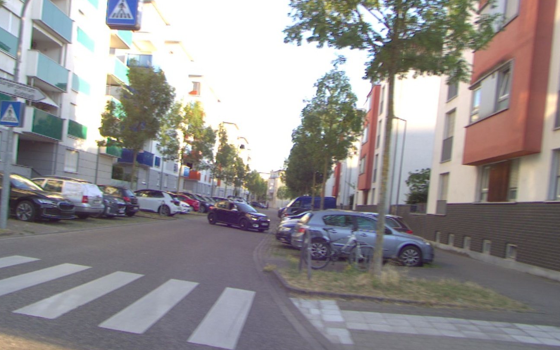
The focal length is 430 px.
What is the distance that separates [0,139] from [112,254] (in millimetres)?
14678

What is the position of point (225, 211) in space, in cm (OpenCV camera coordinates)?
(-323, 205, 2440)

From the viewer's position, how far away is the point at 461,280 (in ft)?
32.3

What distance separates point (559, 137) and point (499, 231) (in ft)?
12.2

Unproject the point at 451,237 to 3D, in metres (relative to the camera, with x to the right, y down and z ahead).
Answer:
(7.26, 2.62, 18.87)

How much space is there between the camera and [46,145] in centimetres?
2424

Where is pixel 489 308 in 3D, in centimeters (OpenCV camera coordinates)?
(339, 210, 717)

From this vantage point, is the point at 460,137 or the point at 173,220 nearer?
the point at 460,137

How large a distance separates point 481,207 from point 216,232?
10.9 m

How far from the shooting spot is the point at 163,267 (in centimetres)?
833

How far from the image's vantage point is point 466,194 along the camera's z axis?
1767 cm

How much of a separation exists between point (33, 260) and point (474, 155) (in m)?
14.6

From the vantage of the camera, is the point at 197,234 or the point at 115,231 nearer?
the point at 115,231

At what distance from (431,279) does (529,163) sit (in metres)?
5.78

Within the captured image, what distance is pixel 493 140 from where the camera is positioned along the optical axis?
585 inches

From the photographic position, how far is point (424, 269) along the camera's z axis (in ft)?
38.5

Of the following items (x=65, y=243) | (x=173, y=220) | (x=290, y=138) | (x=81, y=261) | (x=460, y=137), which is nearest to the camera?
(x=81, y=261)

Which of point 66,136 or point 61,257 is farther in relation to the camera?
point 66,136

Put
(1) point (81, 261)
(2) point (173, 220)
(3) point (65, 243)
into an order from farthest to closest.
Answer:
(2) point (173, 220) → (3) point (65, 243) → (1) point (81, 261)

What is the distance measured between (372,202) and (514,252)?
2333 cm

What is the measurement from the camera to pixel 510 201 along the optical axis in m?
14.7

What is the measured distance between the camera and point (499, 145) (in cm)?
1435

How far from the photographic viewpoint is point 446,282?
9.54 metres
